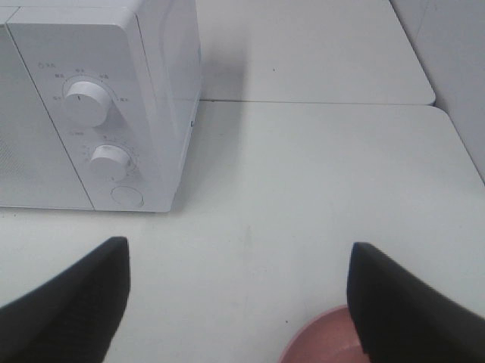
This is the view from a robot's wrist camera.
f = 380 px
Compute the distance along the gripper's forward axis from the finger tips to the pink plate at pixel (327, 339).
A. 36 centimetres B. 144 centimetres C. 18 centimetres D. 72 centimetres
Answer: C
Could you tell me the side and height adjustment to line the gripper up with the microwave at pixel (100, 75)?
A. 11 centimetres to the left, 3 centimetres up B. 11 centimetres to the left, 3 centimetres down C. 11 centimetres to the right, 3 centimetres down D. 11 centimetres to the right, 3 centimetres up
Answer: A
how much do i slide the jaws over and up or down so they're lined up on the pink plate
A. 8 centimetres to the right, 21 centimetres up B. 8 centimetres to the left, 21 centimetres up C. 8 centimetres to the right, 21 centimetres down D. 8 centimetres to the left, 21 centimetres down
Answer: C
